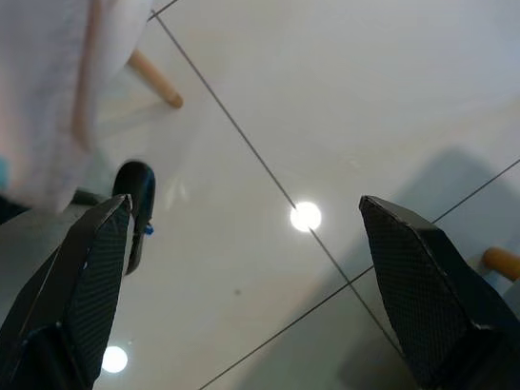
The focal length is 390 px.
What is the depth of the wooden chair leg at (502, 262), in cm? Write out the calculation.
Physical size ≈ 3.6 cm
Edges: (498, 272), (508, 252)
Size in pixels = √((508 − 498)² + (272 − 252)²) = 22 px
Depth = focal length × physical size ÷ size in pixels = 390 × 3.6 ÷ 22 = 63.8 cm
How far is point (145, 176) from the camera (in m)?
0.61
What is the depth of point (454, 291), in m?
0.07
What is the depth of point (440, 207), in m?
0.62
